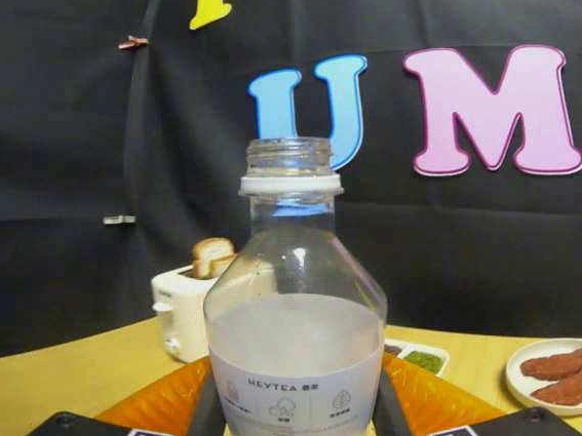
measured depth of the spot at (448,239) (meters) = 0.614
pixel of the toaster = (180,311)
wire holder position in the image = No wire holder in this image
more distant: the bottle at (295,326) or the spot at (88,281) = spot at (88,281)
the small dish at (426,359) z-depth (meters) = 0.432
